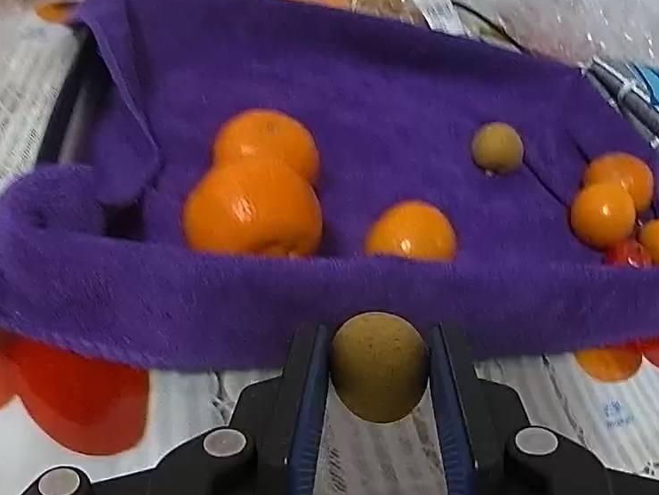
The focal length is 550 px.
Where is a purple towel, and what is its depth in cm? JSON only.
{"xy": [393, 101], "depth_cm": 31.7}
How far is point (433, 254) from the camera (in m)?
0.184
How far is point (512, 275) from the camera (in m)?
0.176
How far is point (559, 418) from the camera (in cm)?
18.2
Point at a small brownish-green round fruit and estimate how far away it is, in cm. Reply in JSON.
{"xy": [378, 350], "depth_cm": 11.6}
